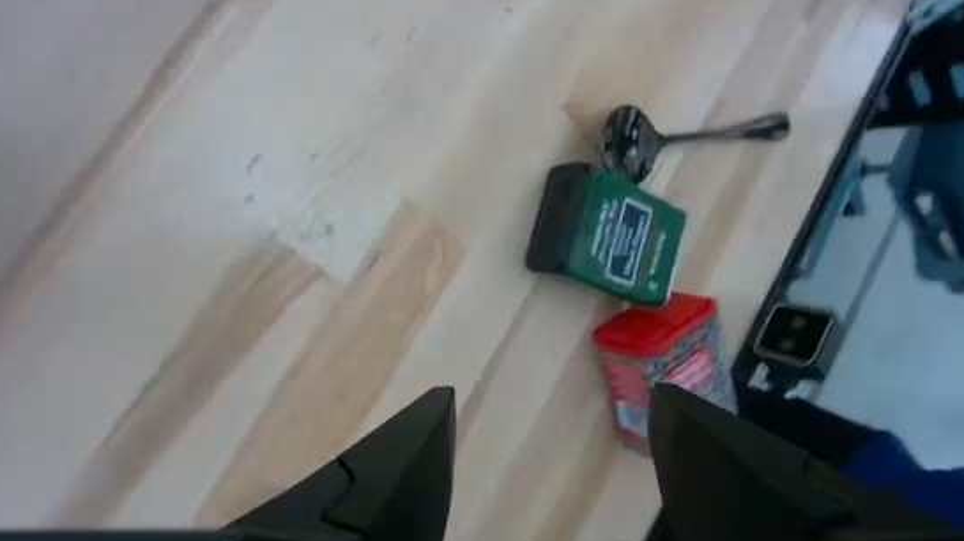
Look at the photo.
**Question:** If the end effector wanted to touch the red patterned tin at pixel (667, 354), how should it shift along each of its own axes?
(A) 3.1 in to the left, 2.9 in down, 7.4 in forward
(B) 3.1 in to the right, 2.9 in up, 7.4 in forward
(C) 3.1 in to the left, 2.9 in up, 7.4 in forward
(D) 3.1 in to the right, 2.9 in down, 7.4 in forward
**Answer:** (D)

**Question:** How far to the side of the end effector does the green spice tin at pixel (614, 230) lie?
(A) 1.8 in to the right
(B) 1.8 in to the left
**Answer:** (A)

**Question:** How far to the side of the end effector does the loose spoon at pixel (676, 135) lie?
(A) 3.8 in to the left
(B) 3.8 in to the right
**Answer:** (B)

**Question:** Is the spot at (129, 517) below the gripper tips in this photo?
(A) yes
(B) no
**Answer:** (A)

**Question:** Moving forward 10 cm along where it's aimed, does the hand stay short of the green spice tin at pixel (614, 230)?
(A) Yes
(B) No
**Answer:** (A)

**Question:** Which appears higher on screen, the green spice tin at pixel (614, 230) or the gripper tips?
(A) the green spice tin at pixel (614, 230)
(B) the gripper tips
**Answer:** (A)

